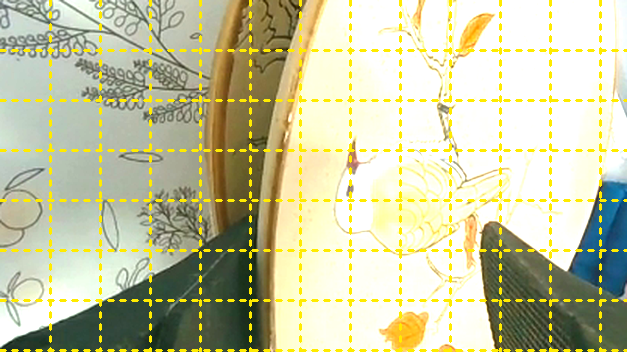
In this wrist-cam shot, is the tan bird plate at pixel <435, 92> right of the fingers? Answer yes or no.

Yes.

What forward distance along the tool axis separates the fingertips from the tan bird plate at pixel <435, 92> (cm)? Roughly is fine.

5

